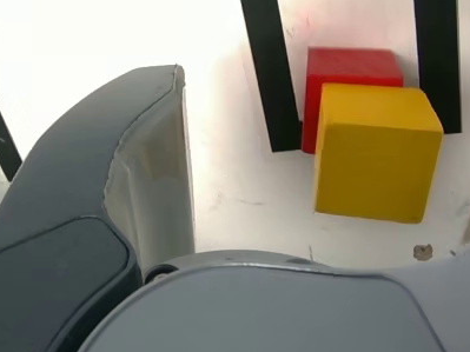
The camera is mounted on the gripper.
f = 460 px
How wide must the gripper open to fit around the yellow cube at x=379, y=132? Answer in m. 0.04m.
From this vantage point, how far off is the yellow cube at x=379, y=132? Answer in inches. 6in.
